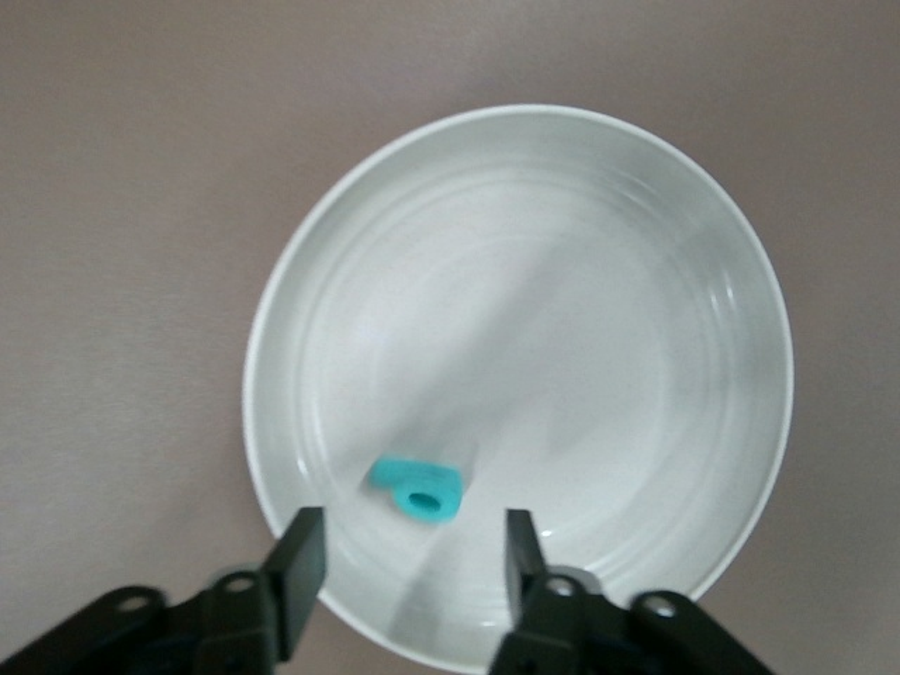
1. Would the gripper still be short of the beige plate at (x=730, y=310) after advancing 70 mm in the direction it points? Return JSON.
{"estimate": false}
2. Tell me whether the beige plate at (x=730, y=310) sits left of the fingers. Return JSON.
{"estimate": false}
